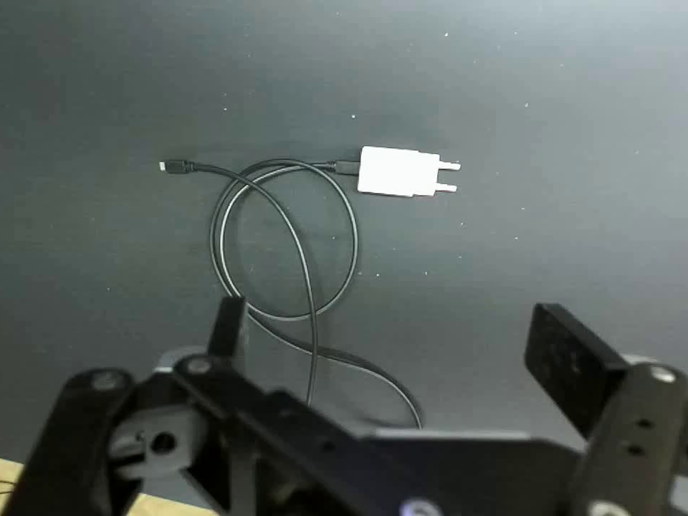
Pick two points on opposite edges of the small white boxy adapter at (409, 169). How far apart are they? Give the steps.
Actual size ~ 4.0 cm
Edges: (407, 196), (411, 150)
Apparent size = sqrt((411 - 407)**2 + (196 - 150)**2) = 46 px
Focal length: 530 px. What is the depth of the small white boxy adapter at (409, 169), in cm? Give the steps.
Depth = focal length * actual size / apparent size = 530 * 4.0 / 46 = 46.1 cm
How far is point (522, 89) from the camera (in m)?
0.437
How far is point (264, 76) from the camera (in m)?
0.478
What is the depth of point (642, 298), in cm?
46.8
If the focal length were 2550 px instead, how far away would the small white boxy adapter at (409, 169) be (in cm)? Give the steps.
Depth = focal length * actual size / apparent size = 2550 * 4.0 / 46 = 221.7 cm
